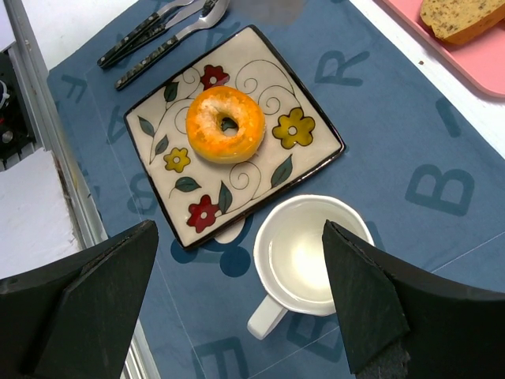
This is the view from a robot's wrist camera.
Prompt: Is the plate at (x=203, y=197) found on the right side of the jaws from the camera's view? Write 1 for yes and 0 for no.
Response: 0

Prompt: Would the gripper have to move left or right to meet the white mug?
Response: Right

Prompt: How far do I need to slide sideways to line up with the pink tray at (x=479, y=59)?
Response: Right by 24 centimeters

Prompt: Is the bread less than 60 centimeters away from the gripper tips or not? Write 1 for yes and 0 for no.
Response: 1

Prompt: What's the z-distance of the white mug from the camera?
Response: 24 centimeters

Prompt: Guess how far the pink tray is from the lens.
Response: 32 centimeters

